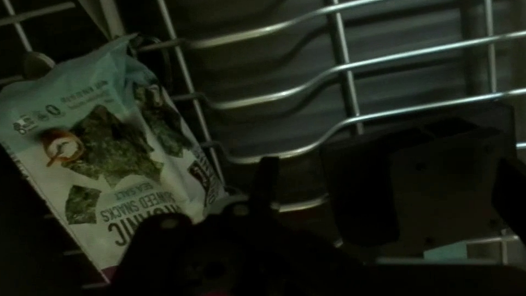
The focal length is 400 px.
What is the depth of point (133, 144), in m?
0.185
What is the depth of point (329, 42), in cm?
23.0
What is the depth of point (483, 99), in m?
0.210
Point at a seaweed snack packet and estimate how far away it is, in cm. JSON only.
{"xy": [100, 136], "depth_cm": 19.1}
